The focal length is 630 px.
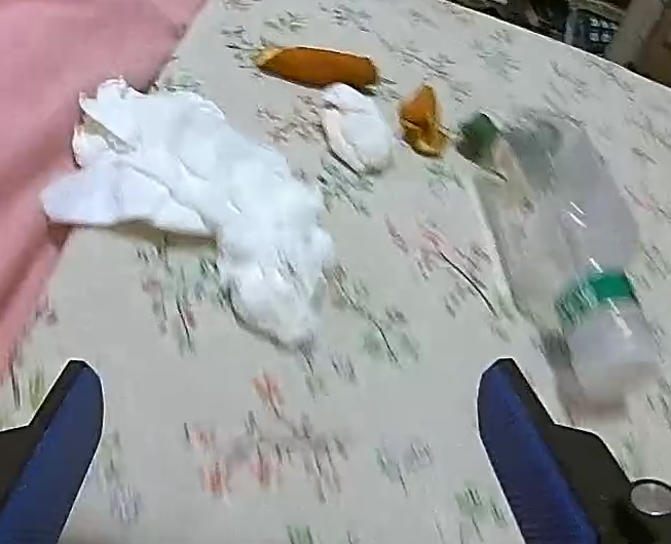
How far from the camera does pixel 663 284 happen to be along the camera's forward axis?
1.167 ft

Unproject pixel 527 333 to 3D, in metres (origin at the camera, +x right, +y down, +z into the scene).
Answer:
(0.093, 0.031, 0.296)

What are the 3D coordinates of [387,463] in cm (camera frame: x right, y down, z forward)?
(2.0, 7.1, 22.7)

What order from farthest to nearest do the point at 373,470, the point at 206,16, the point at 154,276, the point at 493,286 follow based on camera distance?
the point at 206,16 > the point at 493,286 > the point at 154,276 > the point at 373,470

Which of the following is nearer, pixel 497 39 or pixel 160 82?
pixel 160 82

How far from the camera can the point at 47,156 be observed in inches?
10.15

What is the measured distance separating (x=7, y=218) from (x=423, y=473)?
190mm

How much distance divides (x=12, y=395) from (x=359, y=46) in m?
0.34

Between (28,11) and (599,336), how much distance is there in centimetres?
30.7

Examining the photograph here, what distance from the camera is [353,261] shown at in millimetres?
292

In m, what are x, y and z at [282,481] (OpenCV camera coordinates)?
(-0.017, 0.072, 0.208)

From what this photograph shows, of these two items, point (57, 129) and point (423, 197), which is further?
point (423, 197)

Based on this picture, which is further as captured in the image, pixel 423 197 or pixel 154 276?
pixel 423 197

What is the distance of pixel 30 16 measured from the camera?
0.27m

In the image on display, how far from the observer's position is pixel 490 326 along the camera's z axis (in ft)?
0.95

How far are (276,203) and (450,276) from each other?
9.2cm

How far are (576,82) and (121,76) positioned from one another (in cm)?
38.2

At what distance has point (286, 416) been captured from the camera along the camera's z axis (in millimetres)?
227

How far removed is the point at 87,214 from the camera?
253 mm

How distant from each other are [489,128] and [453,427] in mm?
195

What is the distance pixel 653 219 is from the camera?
0.40 m

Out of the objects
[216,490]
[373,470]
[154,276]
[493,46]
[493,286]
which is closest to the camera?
[216,490]

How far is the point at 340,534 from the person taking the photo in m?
0.20
